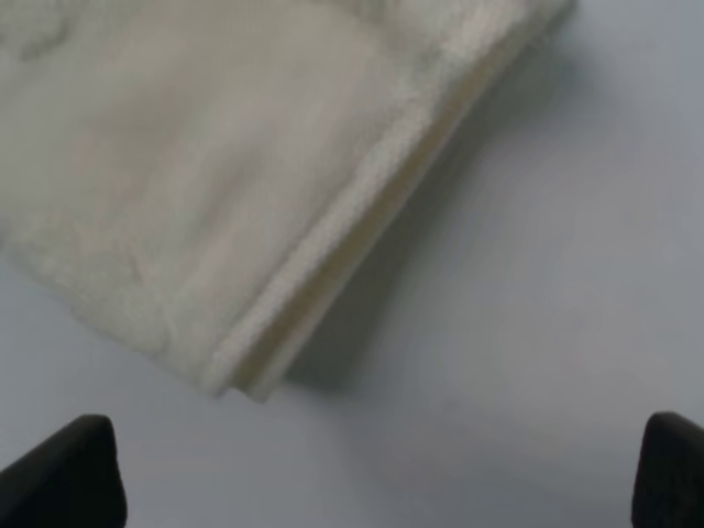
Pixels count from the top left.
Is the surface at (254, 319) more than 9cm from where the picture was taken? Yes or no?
Yes
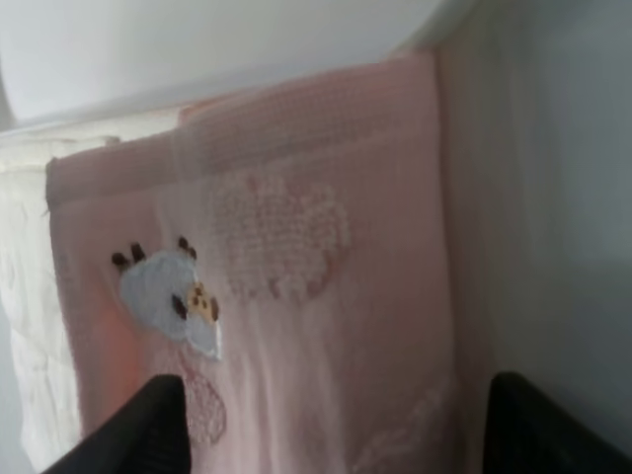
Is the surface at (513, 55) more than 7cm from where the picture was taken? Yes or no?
Yes
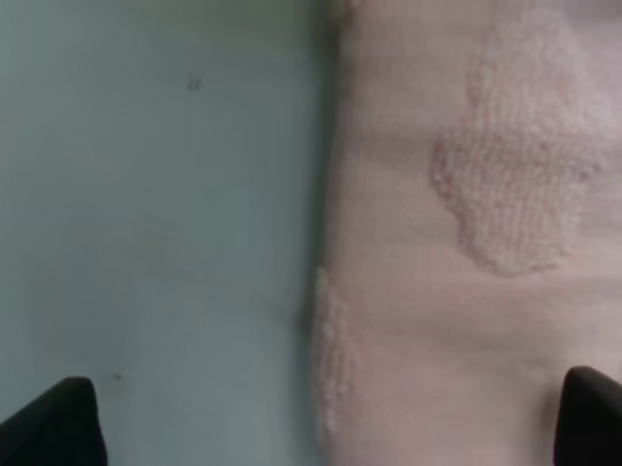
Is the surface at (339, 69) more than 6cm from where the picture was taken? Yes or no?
Yes
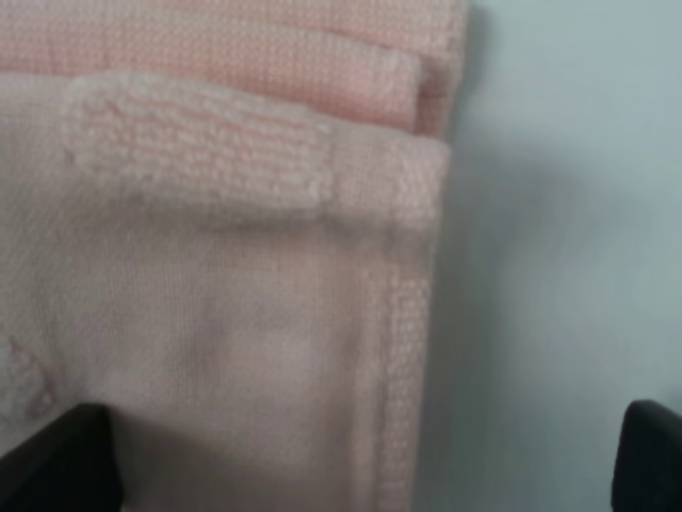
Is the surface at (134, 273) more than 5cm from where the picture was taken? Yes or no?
Yes
